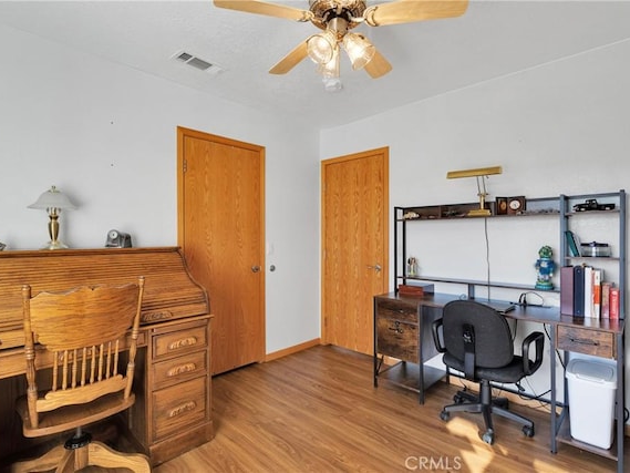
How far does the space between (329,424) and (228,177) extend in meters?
2.28

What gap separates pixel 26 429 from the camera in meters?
1.49

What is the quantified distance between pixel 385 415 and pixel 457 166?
218 centimetres

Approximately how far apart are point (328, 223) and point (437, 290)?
1504mm

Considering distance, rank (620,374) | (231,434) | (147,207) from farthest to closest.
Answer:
(147,207) > (231,434) > (620,374)

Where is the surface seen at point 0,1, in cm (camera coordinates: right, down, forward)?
(-176, -131, 182)

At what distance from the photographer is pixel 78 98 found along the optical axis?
7.54ft

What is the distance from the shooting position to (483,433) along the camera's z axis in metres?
2.28

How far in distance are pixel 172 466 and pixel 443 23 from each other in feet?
10.2

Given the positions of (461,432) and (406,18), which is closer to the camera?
(406,18)

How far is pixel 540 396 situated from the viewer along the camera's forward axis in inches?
103

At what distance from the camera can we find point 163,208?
276 centimetres

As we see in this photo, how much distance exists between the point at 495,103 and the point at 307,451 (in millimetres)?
3004

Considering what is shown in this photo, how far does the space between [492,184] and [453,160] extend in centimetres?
41

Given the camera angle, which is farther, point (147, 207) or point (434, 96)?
point (434, 96)

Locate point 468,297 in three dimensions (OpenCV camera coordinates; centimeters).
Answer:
(132, 53, 294)

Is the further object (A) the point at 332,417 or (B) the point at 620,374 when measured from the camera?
(A) the point at 332,417

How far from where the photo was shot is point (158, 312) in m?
2.00

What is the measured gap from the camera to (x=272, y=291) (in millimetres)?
3618

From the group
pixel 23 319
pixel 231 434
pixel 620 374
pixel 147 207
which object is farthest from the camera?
pixel 147 207

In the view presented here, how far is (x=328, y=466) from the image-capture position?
197 cm

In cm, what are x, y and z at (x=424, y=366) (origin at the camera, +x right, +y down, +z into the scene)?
(106, 126, 330)

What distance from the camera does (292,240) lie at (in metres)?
3.82
